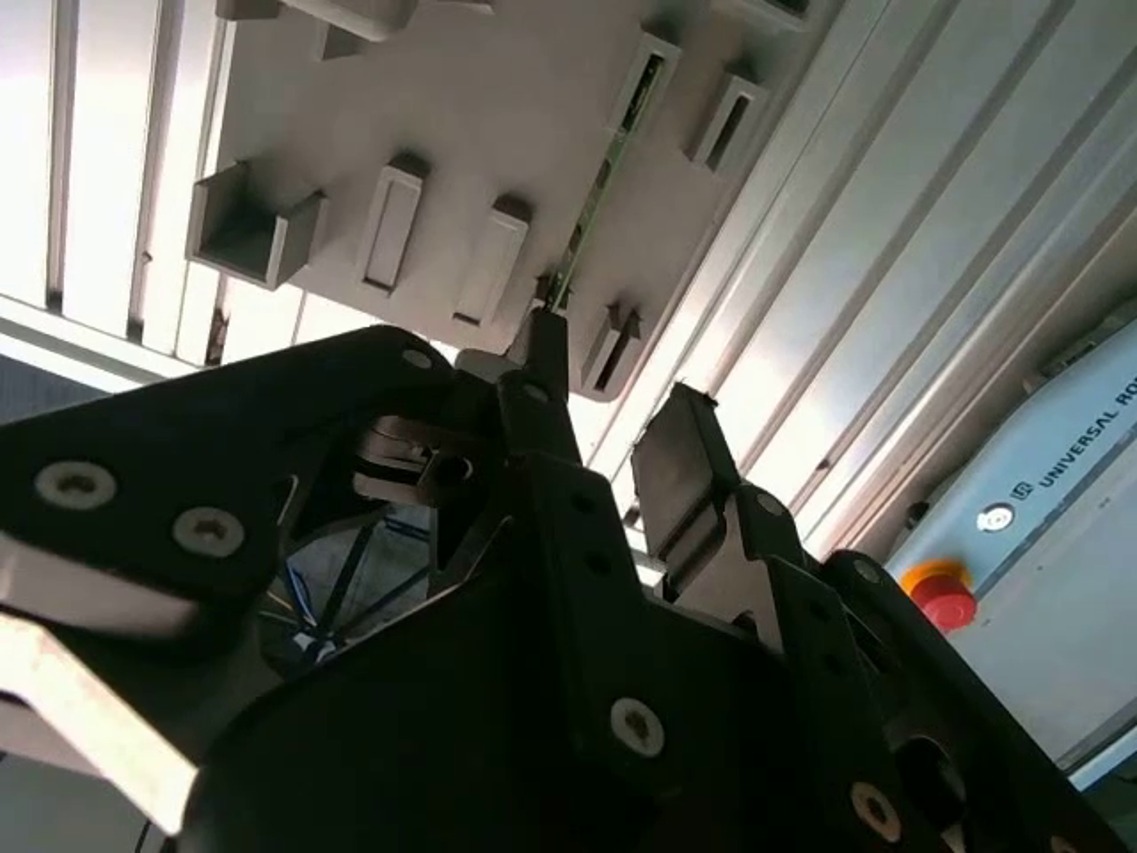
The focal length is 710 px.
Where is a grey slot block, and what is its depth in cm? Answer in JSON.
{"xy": [494, 253], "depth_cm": 30.8}
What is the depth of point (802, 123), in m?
0.290
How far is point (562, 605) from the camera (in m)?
0.076
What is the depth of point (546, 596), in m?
0.078
